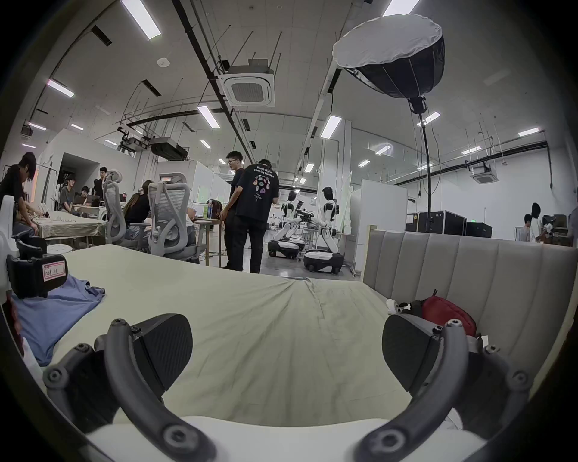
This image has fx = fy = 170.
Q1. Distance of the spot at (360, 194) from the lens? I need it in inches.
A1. Roughly 118.5 inches.

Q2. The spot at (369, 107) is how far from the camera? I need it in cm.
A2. About 414.5 centimeters.

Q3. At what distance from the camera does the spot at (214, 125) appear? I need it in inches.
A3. Depth: 155.8 inches.

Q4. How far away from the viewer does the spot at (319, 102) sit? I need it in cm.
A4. Estimated at 366.4 centimeters.

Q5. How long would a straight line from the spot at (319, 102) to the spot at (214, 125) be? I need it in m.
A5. Estimated: 2.958 meters.

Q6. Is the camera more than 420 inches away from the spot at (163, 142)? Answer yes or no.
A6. no

